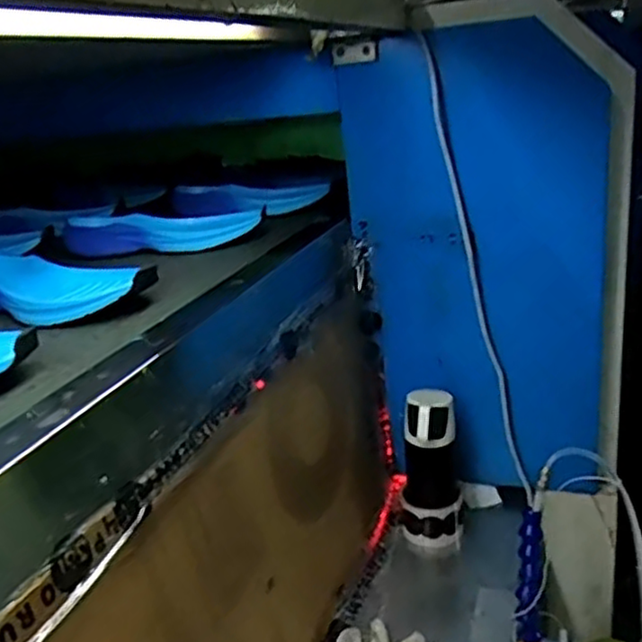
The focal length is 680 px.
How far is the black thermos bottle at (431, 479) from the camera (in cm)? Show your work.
Endpoints: (432, 389), (432, 551)
True span ≈ 21.4 cm
Span in the image = 551 - 389 = 162 px
Depth = focal length * true span / span in the image = 680 * 21.4 / 162 = 89.8 cm
